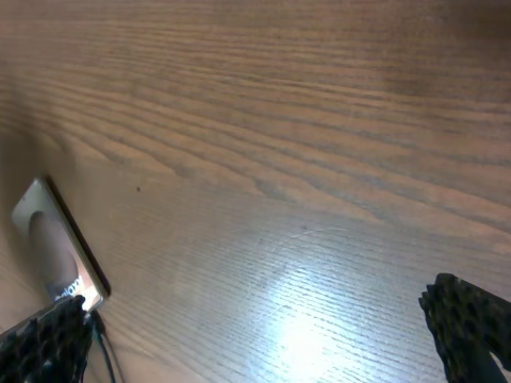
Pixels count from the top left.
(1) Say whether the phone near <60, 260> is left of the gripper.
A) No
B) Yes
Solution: B)
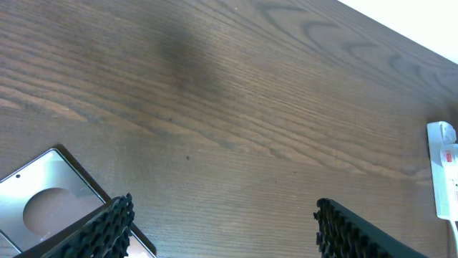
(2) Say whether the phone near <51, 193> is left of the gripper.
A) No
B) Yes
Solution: B)
